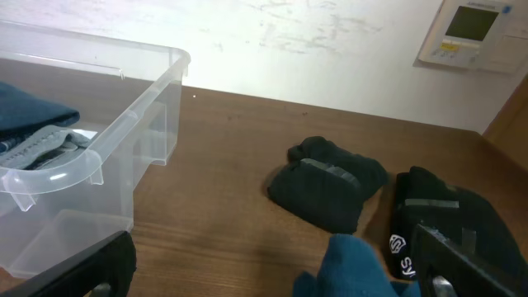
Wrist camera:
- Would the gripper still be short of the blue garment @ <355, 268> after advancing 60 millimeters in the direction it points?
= No
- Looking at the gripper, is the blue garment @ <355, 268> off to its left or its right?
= right
